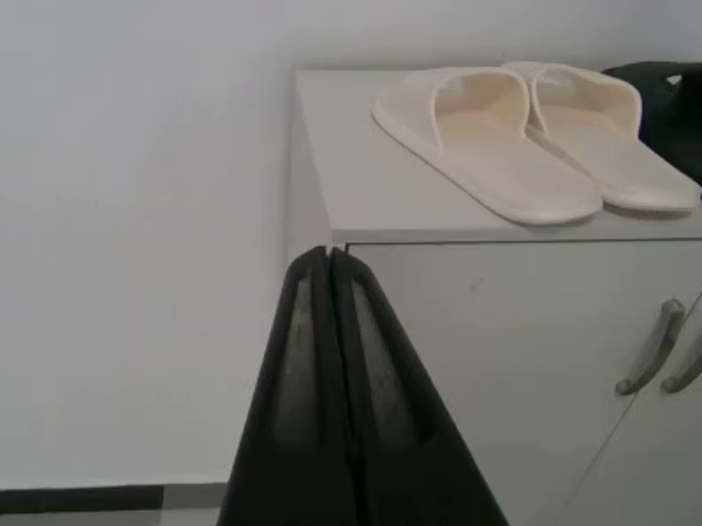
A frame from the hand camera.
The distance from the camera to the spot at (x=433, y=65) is 67 cm.
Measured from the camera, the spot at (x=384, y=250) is 38 cm away.
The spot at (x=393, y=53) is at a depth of 65 cm.
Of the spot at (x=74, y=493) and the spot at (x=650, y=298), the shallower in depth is the spot at (x=650, y=298).
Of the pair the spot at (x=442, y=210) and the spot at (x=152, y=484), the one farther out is the spot at (x=152, y=484).
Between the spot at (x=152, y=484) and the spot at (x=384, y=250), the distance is 84 cm.
